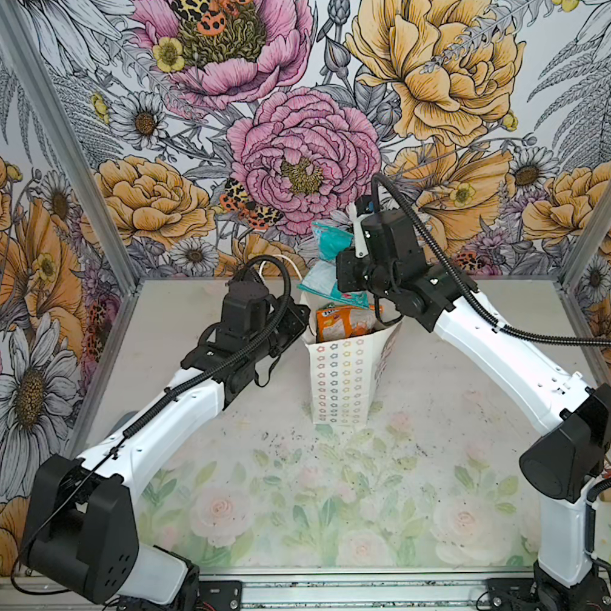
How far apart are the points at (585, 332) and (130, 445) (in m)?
1.123
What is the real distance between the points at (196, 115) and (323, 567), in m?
0.896
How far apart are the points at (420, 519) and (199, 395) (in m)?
0.514
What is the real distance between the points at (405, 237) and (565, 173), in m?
0.660
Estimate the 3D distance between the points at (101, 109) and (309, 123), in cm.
41.6
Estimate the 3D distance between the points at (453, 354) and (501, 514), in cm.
37.5
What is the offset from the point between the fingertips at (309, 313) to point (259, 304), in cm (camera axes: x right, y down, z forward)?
-6.0, -0.8, -19.8
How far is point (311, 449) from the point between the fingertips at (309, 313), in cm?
29.1
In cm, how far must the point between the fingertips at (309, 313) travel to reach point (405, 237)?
29.4
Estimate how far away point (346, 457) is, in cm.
92.3
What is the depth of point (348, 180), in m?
1.049
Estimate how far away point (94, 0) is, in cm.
78.7
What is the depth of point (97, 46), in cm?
83.8
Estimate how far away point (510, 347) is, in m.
0.531
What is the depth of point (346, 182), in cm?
104.9
